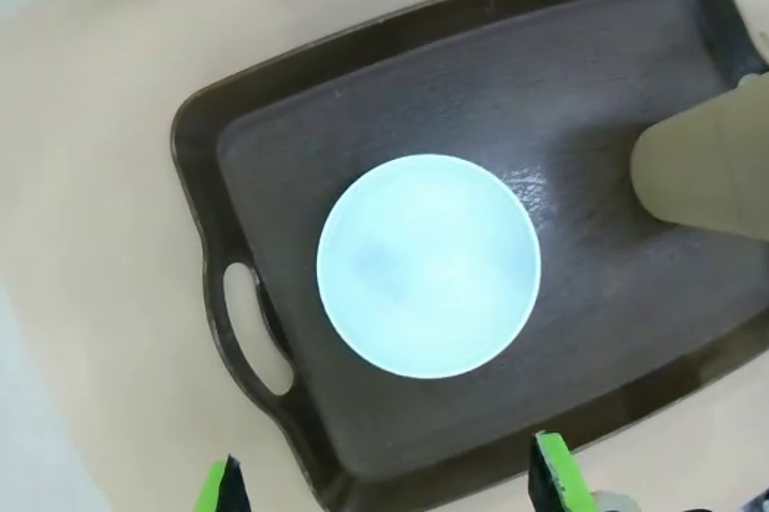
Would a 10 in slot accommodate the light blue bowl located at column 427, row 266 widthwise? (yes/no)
yes
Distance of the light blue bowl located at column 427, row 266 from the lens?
about 12.2 in
